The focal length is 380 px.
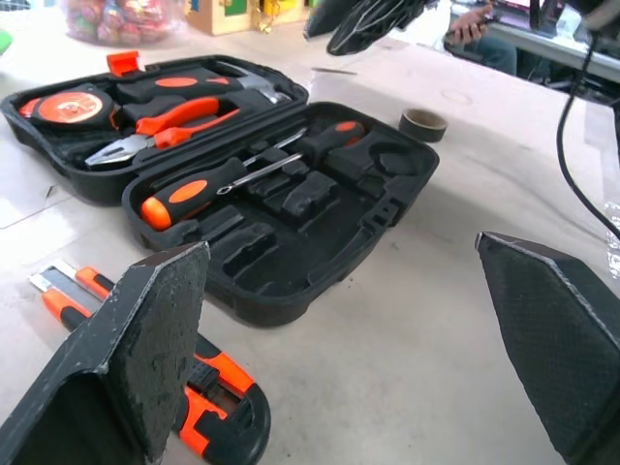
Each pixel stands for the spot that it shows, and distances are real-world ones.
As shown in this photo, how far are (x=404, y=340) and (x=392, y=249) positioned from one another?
0.075m

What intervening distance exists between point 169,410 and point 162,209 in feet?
0.583

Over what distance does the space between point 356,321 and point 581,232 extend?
246mm

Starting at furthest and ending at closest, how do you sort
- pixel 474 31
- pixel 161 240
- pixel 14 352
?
pixel 474 31, pixel 161 240, pixel 14 352

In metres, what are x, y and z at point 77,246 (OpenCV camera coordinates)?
(-0.135, 0.008, 0.223)

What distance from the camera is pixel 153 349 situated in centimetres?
6.8

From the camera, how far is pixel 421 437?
0.587 feet

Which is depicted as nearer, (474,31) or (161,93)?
(161,93)

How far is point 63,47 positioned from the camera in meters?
0.445

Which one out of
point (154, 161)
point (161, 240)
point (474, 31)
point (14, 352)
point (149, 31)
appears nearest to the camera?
point (14, 352)

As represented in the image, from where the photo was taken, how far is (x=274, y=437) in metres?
0.168

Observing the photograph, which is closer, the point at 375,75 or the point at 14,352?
the point at 14,352

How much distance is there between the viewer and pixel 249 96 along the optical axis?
1.231 ft

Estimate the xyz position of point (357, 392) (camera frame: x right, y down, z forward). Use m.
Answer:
(0.024, 0.079, 0.190)

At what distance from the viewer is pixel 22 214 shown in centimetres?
23.3

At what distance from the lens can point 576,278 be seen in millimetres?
68

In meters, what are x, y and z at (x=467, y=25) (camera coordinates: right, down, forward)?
(0.449, -0.597, 1.093)

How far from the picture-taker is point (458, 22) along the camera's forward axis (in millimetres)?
1107

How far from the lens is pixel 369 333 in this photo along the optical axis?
0.713 ft

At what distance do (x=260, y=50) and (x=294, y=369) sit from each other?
0.489 metres

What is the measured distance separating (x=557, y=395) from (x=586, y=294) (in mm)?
20

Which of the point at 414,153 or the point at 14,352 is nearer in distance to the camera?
the point at 14,352
